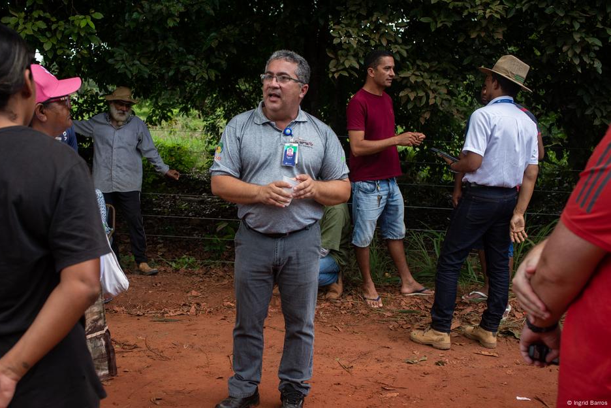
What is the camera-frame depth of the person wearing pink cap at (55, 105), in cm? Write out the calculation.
Edges: (49, 71), (49, 136)
Physical span across the view ~ 32.9 cm
Apparent span = 136 - 71 = 65 px
Focal length ~ 650 px
Distance from the camera = focal length * physical span / apparent span = 650 * 32.9 / 65 = 329.0 cm
